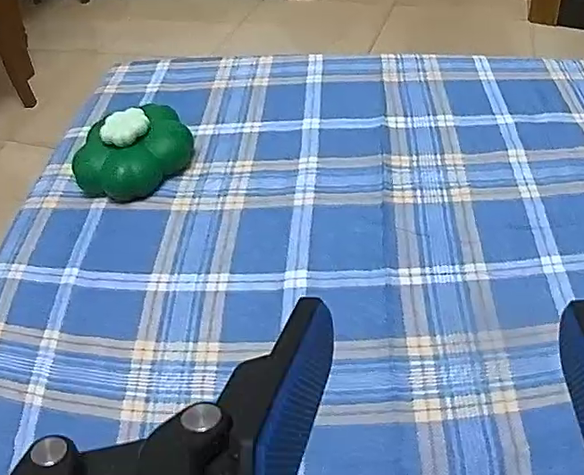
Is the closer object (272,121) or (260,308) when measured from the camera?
(260,308)

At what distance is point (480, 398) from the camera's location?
0.253 metres

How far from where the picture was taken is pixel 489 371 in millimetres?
261

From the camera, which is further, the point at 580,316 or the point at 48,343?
the point at 48,343

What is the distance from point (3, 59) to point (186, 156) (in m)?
1.449

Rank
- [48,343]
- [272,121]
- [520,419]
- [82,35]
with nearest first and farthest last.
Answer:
[520,419] → [48,343] → [272,121] → [82,35]

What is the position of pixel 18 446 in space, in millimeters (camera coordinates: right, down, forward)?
(-161, 117, 266)

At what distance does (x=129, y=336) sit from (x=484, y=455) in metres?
0.201

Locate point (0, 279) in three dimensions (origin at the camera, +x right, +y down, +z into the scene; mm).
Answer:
(-209, 35, 348)

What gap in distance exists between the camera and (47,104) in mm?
1608

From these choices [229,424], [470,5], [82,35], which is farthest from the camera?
[82,35]

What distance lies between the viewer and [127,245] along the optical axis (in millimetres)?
356

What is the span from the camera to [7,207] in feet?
4.249

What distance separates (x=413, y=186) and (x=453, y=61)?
17.7 cm

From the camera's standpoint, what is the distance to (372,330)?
0.291 metres

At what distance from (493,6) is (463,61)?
1.531m

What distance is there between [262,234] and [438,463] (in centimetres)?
17.7

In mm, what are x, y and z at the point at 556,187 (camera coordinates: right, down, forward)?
(178, -32, 341)

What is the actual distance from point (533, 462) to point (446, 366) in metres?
0.068

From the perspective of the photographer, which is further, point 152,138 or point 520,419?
point 152,138

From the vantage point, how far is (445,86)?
440mm

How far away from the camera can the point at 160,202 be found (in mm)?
380

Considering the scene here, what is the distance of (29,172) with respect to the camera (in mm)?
1377
